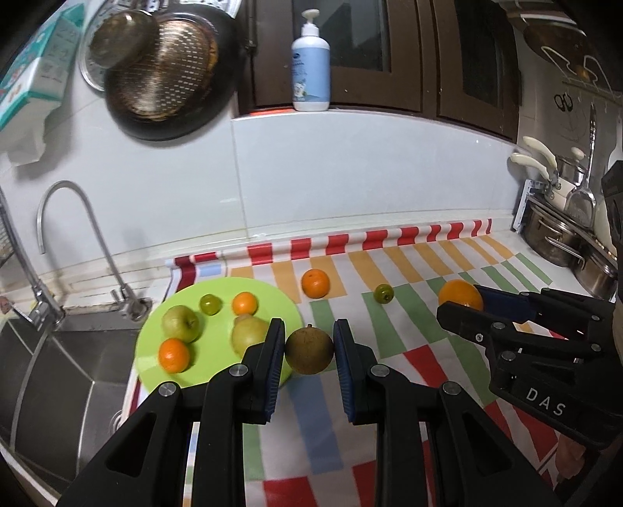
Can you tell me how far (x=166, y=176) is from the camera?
12.34 inches

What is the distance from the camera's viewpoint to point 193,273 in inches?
15.65

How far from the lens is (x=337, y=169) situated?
0.37 m

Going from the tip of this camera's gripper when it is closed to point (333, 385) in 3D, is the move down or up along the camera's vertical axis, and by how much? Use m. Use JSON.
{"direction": "down", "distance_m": 0.091}

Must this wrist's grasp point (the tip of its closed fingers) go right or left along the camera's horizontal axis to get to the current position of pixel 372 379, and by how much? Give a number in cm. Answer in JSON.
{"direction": "right", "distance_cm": 2.2}

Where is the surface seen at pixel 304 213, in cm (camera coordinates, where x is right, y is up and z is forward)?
(-0.8, 8.8, 40.4)

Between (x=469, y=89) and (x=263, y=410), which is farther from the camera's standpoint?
(x=469, y=89)

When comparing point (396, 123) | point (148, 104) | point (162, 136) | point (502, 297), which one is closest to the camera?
point (502, 297)

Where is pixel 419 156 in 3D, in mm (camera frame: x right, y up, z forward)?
(204, 200, 376)

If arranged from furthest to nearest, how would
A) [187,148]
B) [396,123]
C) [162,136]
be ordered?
[396,123] → [187,148] → [162,136]

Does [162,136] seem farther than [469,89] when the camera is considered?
No

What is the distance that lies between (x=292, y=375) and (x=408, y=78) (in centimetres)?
54.8

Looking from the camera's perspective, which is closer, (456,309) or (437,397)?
(437,397)

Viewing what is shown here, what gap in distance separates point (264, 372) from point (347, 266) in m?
0.33

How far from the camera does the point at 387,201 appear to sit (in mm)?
420

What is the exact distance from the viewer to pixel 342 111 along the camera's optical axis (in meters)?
0.33

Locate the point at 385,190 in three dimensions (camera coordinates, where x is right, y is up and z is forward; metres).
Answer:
(0.140, 0.135, 0.406)

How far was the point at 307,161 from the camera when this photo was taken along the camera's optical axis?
35.3cm

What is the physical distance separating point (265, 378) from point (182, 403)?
32mm

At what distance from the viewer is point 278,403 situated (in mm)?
211

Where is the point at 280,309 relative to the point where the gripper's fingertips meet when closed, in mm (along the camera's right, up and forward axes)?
(-36, -22, 174)

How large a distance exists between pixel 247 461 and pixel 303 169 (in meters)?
0.39

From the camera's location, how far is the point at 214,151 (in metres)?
0.31

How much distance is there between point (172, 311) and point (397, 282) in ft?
1.07

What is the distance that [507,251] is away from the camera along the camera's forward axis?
0.41m

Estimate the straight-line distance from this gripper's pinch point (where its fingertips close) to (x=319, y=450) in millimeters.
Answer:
140

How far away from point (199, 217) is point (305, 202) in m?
0.18
